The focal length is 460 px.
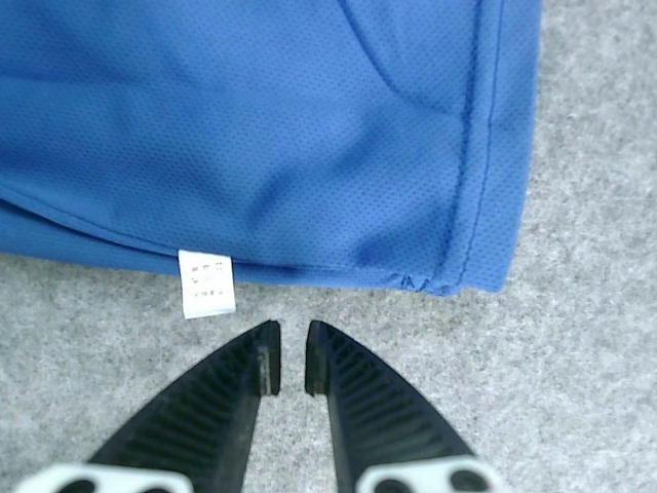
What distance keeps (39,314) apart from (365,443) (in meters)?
0.112

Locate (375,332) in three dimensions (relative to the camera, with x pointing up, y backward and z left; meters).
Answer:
(-0.029, -0.149, -0.017)

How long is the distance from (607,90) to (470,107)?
0.043 meters

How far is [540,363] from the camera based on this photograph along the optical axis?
0.155 metres

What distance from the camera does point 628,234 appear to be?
0.147 meters

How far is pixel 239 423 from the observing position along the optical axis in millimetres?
94

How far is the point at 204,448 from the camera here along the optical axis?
8.2cm

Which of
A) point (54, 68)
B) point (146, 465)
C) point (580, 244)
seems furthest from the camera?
point (580, 244)

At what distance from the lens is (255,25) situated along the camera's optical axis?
127mm

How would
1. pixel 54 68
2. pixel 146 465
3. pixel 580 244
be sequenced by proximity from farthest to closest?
pixel 580 244
pixel 54 68
pixel 146 465

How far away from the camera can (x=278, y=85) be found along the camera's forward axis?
0.427 feet

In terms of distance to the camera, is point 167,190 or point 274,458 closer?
point 167,190

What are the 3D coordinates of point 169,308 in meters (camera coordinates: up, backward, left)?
(-0.021, -0.144, 0.047)

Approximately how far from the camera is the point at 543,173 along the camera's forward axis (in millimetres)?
141

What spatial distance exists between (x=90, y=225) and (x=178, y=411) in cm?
6.6

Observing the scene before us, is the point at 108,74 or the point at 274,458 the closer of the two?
the point at 108,74

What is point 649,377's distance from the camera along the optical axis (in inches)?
6.23

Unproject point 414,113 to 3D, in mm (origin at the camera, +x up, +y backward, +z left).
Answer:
(36, -132, -26)

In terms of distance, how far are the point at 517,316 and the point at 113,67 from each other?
141 millimetres

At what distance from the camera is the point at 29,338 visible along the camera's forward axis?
5.68 inches

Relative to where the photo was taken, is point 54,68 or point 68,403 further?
point 68,403

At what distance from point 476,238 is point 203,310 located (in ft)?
0.258

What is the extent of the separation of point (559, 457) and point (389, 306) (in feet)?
0.274
